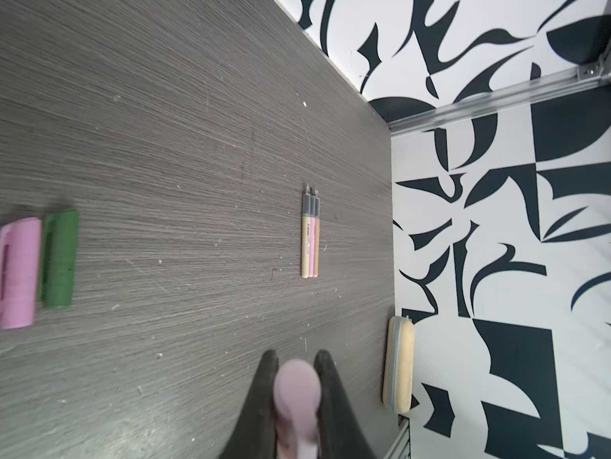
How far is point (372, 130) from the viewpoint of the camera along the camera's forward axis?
61.8 cm

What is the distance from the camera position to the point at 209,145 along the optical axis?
26.1 centimetres

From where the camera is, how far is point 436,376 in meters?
0.680

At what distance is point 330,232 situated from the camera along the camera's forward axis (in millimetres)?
447

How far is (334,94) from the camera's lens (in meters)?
0.477

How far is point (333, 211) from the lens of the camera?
18.07 inches

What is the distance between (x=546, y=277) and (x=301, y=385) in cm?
70.7

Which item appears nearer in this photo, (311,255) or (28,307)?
(28,307)

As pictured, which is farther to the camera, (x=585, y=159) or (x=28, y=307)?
(x=585, y=159)

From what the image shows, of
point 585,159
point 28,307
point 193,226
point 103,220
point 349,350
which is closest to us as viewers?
point 28,307

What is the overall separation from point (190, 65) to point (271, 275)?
23.1 centimetres

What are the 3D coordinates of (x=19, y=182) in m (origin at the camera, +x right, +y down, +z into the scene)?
(-0.175, -0.027, 0.152)

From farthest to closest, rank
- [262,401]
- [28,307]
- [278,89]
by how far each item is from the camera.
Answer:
[278,89] → [28,307] → [262,401]

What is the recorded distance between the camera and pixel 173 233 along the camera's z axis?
0.229m

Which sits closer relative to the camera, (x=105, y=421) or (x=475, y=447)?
(x=105, y=421)

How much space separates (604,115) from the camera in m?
0.537

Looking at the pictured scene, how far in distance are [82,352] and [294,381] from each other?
18.3cm

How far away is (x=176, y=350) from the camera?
0.229m

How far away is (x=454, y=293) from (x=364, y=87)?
0.509 m

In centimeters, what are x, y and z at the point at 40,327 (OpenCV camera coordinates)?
(-16.5, 5.7, 16.0)

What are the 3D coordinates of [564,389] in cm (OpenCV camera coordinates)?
(50.3, 29.1, 55.0)

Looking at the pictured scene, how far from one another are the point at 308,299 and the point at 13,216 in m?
0.314

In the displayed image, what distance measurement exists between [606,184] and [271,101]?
2.167ft
